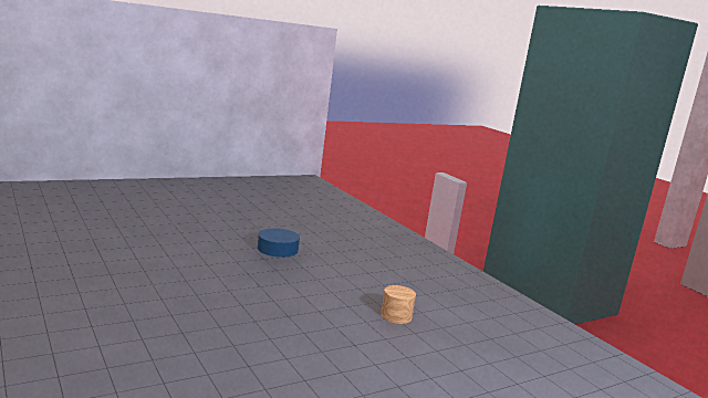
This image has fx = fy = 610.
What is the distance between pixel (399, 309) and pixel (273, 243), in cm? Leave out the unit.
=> 21.4
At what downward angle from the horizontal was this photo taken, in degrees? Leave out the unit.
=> 16
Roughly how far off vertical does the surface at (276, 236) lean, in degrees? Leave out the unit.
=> 89
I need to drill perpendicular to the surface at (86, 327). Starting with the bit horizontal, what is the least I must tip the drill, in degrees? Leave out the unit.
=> 90
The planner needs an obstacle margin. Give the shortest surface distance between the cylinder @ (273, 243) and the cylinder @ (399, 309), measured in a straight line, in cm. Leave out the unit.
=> 17.4
